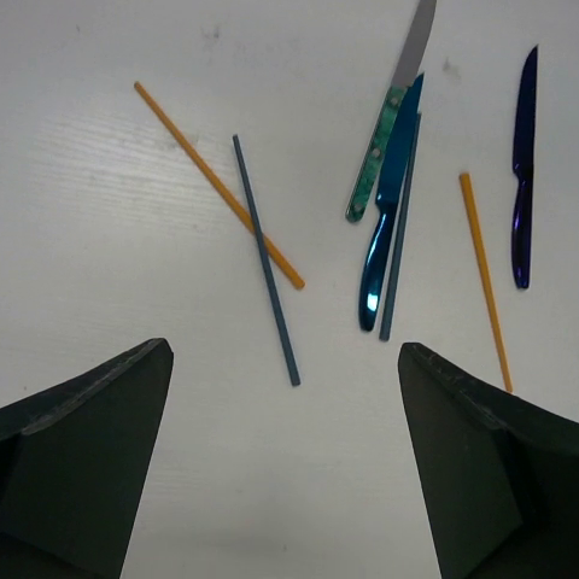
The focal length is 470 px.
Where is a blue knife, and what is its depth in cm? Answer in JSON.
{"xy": [395, 165], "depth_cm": 37.0}
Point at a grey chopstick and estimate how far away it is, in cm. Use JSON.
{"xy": [237, 141], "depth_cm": 34.3}
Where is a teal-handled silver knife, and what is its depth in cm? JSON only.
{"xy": [416, 42], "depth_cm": 38.2}
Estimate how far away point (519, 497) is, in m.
0.070
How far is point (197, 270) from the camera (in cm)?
33.6
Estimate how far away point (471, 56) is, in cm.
39.5
